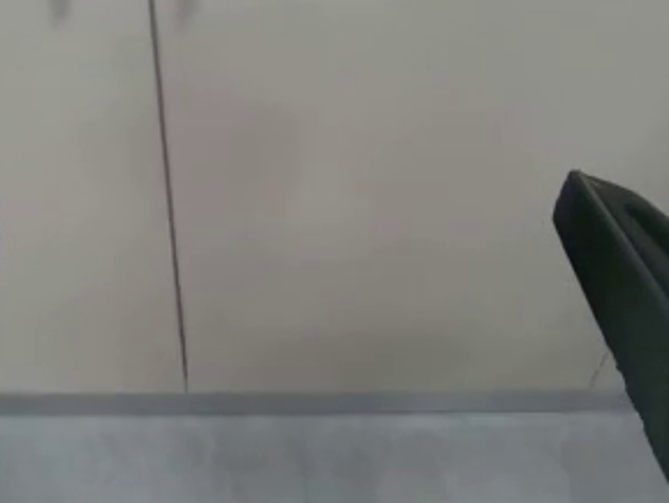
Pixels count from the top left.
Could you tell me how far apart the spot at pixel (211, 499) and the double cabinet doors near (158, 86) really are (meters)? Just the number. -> 0.436
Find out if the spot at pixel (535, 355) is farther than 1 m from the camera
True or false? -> False.
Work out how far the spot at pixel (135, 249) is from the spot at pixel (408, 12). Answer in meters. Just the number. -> 0.266
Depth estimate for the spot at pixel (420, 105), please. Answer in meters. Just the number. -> 0.516
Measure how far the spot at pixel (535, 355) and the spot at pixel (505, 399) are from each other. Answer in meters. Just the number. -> 0.130
